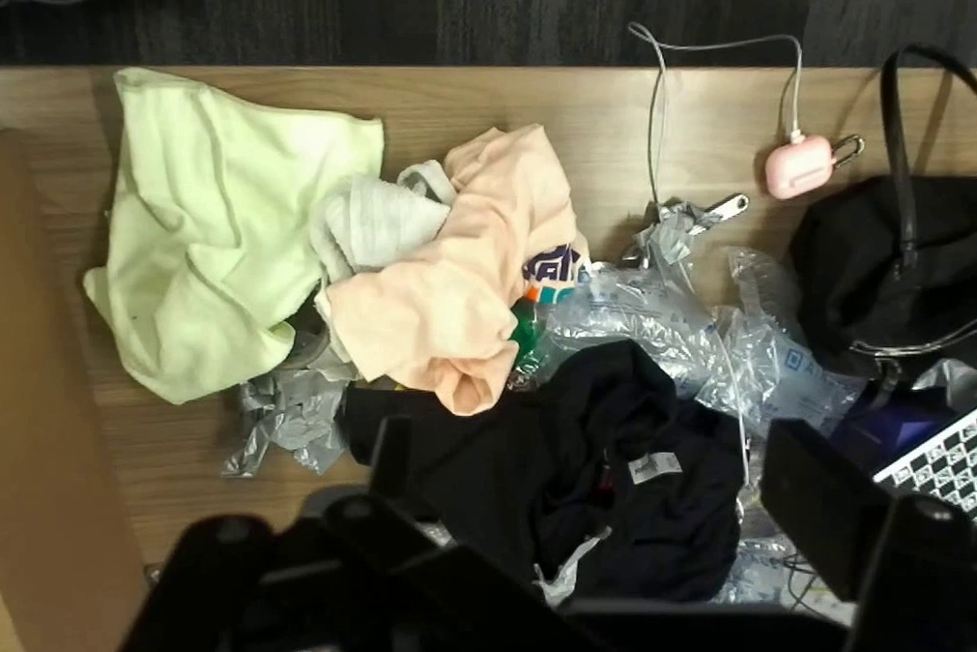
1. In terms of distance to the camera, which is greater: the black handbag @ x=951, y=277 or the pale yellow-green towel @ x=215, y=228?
the black handbag
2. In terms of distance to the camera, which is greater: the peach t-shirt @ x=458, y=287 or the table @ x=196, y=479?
the table
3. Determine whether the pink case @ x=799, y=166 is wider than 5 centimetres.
yes
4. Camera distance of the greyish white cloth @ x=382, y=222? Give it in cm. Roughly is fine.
62 centimetres
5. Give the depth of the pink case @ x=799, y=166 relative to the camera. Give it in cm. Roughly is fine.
71 centimetres
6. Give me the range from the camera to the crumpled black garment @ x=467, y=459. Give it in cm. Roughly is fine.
64 centimetres
